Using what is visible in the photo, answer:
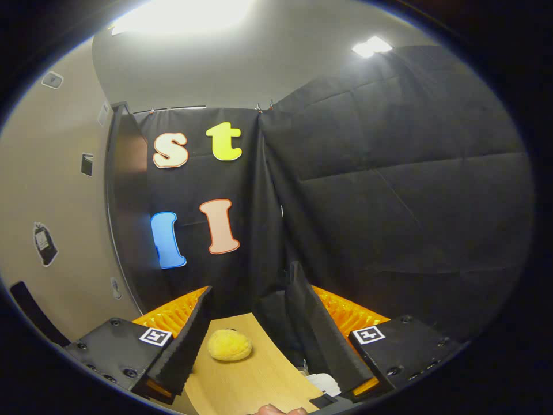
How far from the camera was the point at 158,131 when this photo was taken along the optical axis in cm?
76.7

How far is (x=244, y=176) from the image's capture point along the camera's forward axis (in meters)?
1.00

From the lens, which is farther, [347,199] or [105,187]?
[347,199]

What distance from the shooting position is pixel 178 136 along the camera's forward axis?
0.84 m

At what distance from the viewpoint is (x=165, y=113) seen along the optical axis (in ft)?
2.59

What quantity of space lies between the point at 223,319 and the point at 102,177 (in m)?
0.92

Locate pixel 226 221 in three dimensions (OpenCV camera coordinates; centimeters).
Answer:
(-25.8, 8.0, 93.5)

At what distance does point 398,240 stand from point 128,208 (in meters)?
0.76

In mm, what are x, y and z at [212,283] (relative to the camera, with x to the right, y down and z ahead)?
(-331, 458, 857)

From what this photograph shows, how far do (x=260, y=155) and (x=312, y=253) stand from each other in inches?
26.46

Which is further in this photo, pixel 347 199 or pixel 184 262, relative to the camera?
pixel 184 262

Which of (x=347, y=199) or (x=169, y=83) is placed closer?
(x=347, y=199)

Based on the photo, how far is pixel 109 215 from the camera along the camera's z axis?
0.23 metres

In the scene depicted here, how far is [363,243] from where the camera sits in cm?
59.9

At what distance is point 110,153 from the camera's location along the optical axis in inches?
9.18

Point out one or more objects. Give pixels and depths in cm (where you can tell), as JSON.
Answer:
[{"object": "fuzzy yellow ball", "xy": [230, 344], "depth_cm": 43.2}, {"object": "wooden tabletop", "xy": [257, 380]}]

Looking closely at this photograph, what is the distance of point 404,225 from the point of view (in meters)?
0.48

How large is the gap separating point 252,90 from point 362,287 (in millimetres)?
1455
